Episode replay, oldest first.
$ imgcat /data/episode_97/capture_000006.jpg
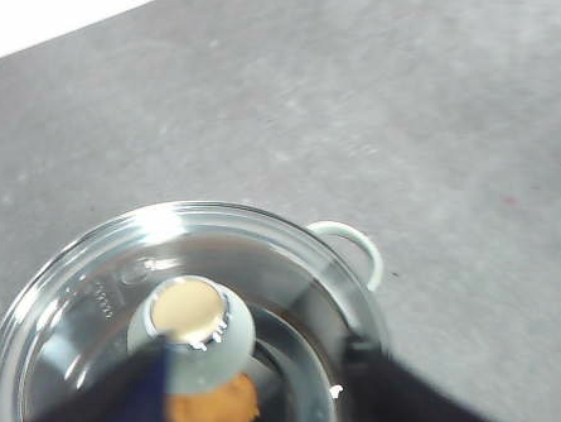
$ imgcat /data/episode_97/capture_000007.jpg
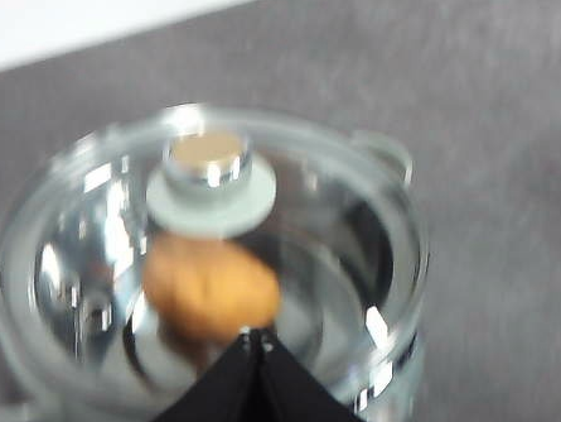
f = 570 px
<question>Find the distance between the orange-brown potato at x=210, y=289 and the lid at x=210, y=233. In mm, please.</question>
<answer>About 66 millimetres apart.</answer>
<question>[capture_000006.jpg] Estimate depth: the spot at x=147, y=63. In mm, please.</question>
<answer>The depth is 718 millimetres.</answer>
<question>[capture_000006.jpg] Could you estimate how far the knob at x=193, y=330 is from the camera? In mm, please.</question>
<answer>Close to 290 millimetres.</answer>
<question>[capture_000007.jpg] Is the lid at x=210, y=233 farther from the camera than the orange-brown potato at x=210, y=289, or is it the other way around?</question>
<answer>The orange-brown potato, it's more distant.</answer>
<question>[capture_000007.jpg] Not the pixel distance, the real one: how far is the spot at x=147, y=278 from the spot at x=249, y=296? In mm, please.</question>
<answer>That's roughly 67 millimetres.</answer>
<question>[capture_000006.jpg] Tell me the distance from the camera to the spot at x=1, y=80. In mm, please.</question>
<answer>The spot at x=1, y=80 sits about 690 millimetres away.</answer>
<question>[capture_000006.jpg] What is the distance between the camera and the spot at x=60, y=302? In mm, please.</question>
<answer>Roughly 373 millimetres from the viewpoint.</answer>
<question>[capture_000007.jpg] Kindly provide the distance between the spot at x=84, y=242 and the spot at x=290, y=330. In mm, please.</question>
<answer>It's about 154 millimetres.</answer>
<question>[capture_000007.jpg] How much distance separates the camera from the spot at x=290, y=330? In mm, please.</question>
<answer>407 millimetres.</answer>
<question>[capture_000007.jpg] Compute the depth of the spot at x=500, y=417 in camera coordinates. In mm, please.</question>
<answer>I'd estimate 391 millimetres.</answer>
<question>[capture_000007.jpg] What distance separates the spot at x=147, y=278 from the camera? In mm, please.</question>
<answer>Close to 357 millimetres.</answer>
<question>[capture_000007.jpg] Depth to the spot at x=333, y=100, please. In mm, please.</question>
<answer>It's about 671 millimetres away.</answer>
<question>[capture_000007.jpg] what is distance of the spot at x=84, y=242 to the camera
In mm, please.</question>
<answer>363 millimetres or so.</answer>
